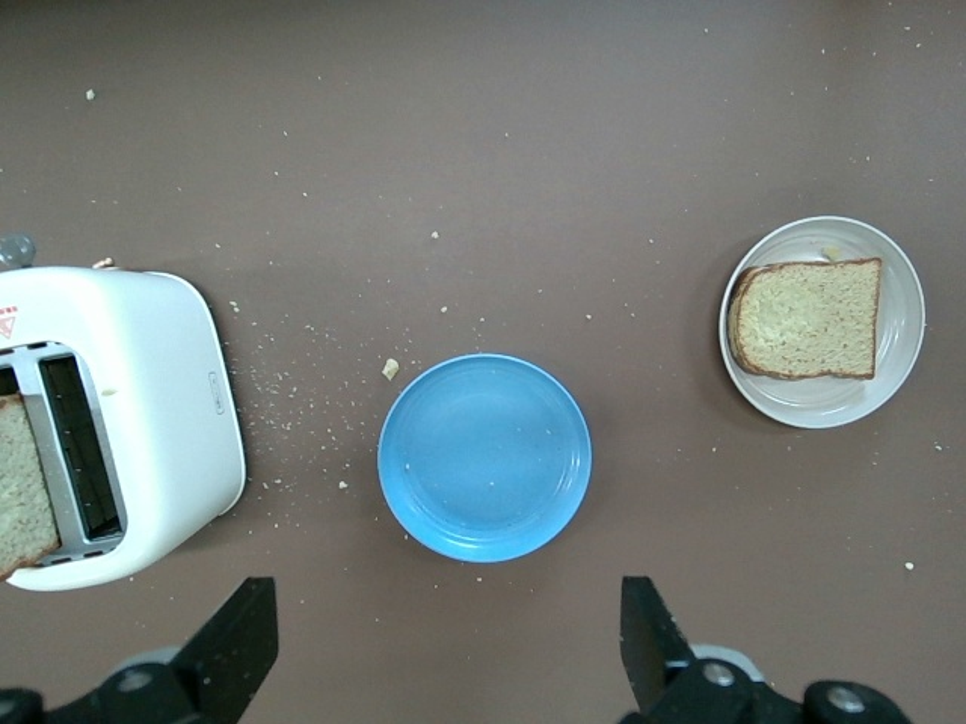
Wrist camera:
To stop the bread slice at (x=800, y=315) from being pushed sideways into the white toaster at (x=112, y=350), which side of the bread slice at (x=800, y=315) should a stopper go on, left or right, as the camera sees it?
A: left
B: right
A: left
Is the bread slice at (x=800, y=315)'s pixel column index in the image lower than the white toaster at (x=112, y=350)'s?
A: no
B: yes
A: no
